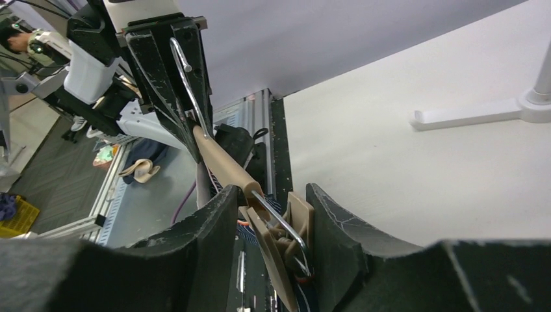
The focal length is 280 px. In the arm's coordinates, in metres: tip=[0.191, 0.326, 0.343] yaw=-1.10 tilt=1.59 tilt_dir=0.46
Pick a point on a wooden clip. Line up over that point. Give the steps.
Wooden clip: pixel (286, 237)
Spot straight below the gripper: below the picture
Gap right in the picture: about 0.003 m
Gap up in the picture: about -0.023 m, after correcting for the viewing angle (in raw pixels, the point is above the landing spot)
Picture right, in the arm's axes = (cos(yaw), sin(yaw)) = (cos(-1.10), sin(-1.10)) = (0.454, -0.891)
Picture up, in the arm's axes = (-sin(yaw), cos(yaw)) = (0.891, 0.454)
Move = gap right * picture right + gap up * picture up = 0.003 * (0.454, -0.891) + (-0.023) * (0.891, 0.454) = (-0.019, -0.013) m
Goal = tip + move = (0.191, 0.326) + (-0.019, -0.013) = (0.172, 0.313) m
Distance to move = sqrt((-0.019)^2 + (-0.013)^2) = 0.023 m
Lined up already (within 0.02 m)? 0.023 >= 0.02, so no
